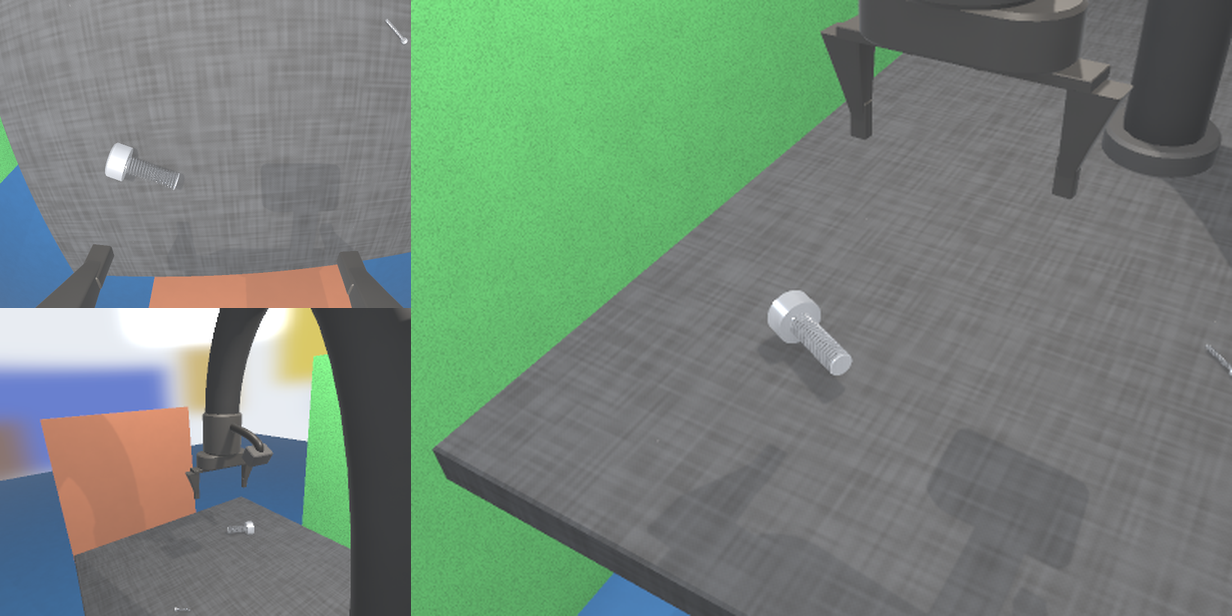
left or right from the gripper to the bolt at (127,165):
left
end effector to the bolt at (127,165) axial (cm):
11.8
